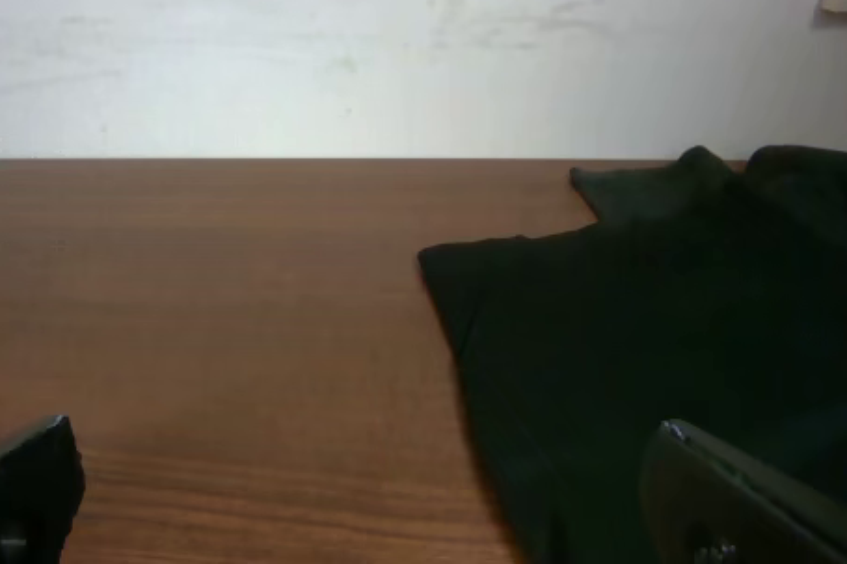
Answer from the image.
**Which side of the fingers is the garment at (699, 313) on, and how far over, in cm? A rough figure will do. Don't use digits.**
right: twenty-two centimetres

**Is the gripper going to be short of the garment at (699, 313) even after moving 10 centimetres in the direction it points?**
yep

